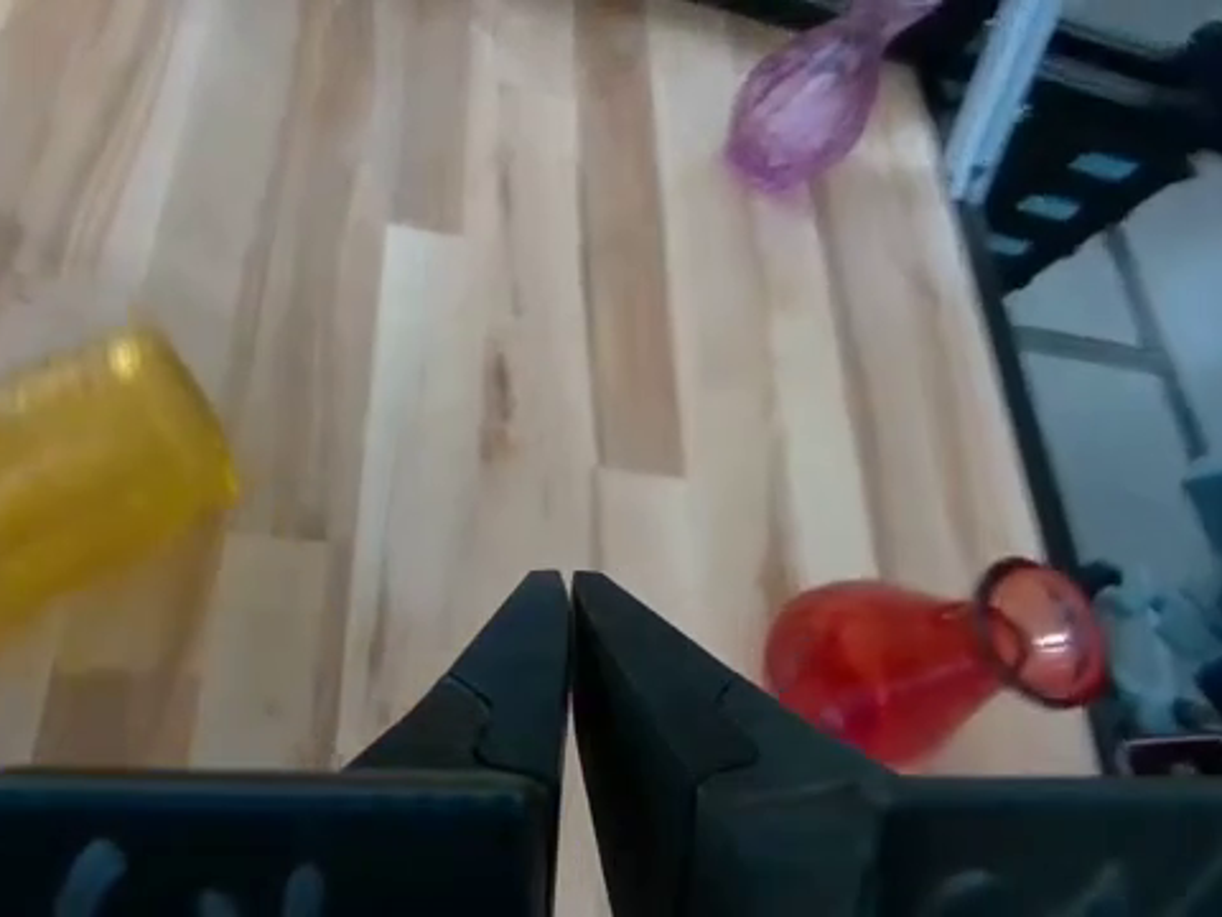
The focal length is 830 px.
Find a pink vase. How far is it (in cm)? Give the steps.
Pixel: (808, 92)
Endpoints: (776, 52), (870, 108)
Apparent span = sqrt((870 - 776)^2 + (108 - 52)^2) = 109 px
Physical span: about 5.2 cm
Distance = focal length * physical span / apparent span = 830 * 5.2 / 109 = 39.6 cm
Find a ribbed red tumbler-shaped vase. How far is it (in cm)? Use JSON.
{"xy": [892, 658], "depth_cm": 26.7}
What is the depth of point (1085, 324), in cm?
192.6
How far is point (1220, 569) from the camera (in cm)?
99.9
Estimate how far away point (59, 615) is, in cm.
25.6
